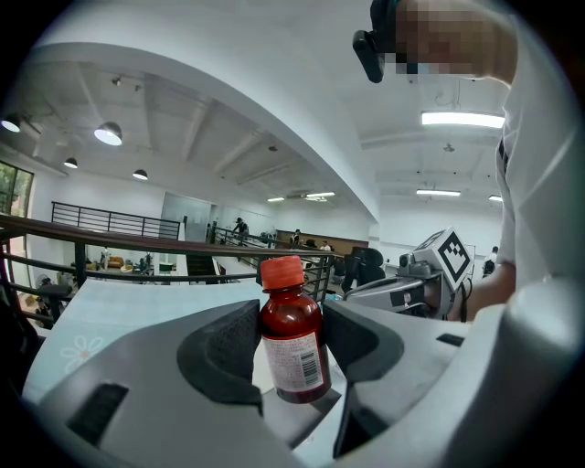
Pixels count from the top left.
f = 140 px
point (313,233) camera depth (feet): 19.6
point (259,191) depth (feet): 20.6
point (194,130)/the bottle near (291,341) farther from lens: point (194,130)
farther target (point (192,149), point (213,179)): point (213,179)
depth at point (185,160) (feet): 14.3
